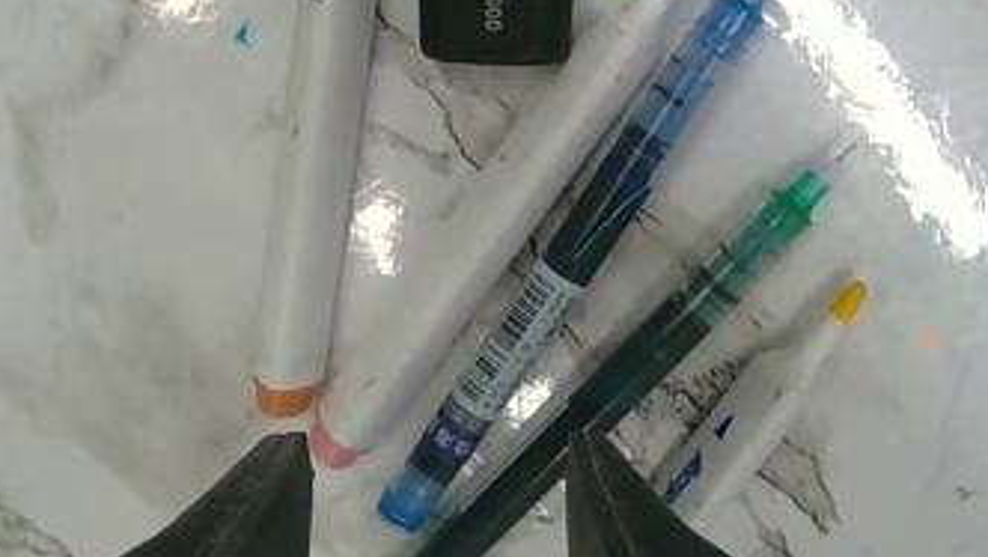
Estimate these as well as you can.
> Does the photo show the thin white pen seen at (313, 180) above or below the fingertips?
above
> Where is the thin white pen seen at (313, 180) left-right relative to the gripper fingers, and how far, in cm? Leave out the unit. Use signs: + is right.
-2.2
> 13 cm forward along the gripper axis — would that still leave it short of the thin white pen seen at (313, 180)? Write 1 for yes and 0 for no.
0
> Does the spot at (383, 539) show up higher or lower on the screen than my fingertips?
lower
